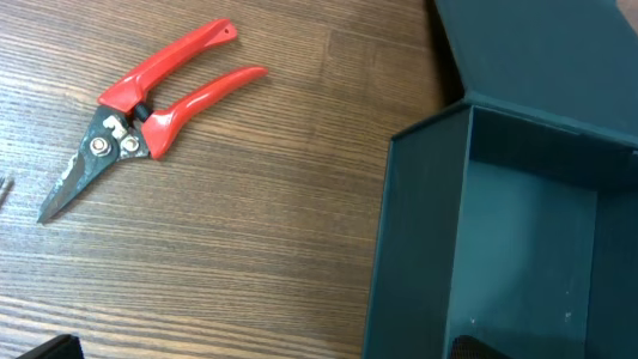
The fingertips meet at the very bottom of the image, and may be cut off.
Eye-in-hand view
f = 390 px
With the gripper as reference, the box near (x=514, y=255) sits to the right.
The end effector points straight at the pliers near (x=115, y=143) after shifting nine centimetres left and one centimetre up.
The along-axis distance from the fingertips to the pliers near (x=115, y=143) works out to sixteen centimetres.
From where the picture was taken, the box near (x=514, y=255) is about thirty centimetres away.
